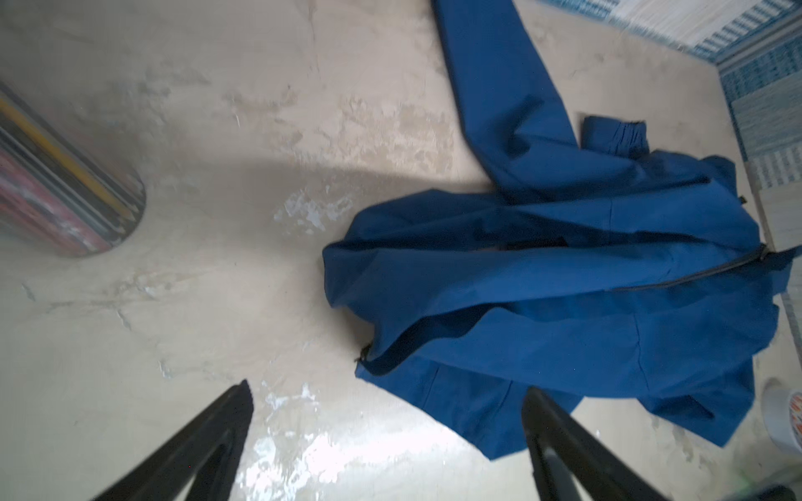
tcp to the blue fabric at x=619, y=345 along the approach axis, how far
It's 115 millimetres.
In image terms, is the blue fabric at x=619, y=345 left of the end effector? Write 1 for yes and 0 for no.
0
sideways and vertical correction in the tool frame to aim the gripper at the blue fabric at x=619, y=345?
You'd move 204 millimetres right and 95 millimetres down.
